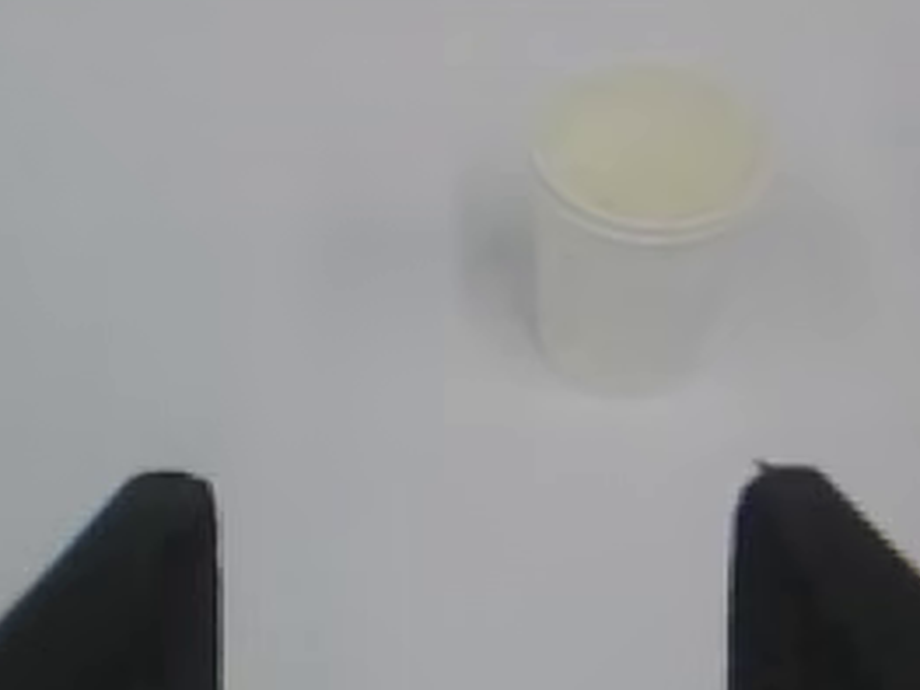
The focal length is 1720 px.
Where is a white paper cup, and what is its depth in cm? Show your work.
Position in the image: (648, 159)
Endpoints: (650, 68), (650, 390)
Apparent size = 390 - 68 = 322 px
Real size ≈ 9.9 cm
Depth = focal length × real size / apparent size = 1720 × 9.9 / 322 = 52.9 cm
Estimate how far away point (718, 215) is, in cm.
47.3
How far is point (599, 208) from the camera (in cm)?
47.1
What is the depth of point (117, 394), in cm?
51.6
